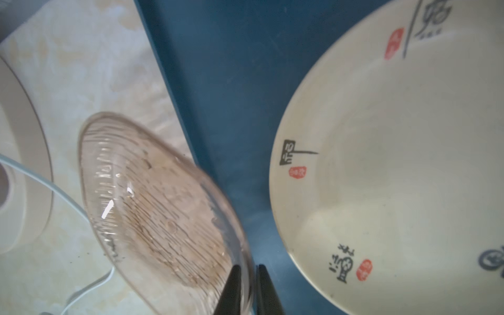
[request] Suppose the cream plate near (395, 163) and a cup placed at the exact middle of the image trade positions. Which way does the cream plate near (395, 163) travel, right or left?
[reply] left
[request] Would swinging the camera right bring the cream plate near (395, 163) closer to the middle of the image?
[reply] yes
